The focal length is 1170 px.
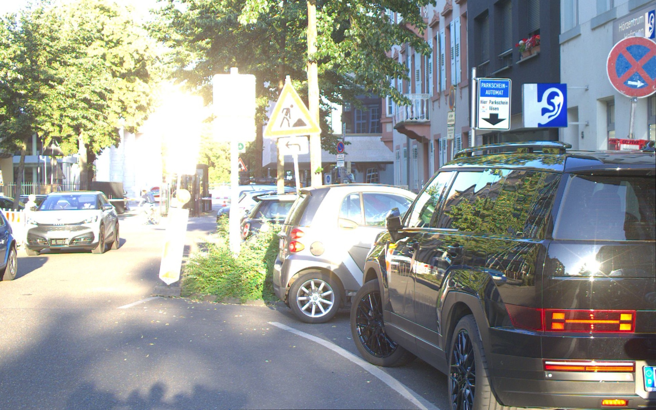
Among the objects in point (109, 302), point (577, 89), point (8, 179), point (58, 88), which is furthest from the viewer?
point (8, 179)

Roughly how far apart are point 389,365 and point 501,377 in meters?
3.21

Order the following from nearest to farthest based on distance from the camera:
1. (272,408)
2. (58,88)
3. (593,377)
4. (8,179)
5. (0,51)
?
1. (593,377)
2. (272,408)
3. (0,51)
4. (58,88)
5. (8,179)

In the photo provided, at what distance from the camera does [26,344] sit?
36.6ft

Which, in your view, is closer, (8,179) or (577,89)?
(577,89)

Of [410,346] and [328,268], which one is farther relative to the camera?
[328,268]

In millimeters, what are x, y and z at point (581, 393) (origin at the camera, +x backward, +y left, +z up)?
(-5998, -1312, -979)

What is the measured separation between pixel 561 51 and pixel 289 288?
469 inches

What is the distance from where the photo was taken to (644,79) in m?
11.2

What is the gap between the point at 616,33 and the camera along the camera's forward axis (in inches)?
802

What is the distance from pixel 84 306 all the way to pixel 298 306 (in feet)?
9.97

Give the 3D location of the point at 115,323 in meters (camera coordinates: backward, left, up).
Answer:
(-13.19, 2.36, -1.37)

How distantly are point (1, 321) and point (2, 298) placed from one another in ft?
10.9

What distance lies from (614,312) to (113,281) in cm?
1483

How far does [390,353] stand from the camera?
9.65 meters

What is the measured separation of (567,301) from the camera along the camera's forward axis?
19.7 ft

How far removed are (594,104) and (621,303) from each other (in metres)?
16.4

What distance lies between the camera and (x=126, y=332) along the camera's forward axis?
12168mm

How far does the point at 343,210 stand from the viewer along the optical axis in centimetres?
1307

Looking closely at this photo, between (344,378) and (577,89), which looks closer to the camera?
(344,378)

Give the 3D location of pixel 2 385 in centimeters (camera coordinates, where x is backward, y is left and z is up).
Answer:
(-888, 245, -139)

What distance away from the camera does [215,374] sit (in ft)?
30.8

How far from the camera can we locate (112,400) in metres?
8.35
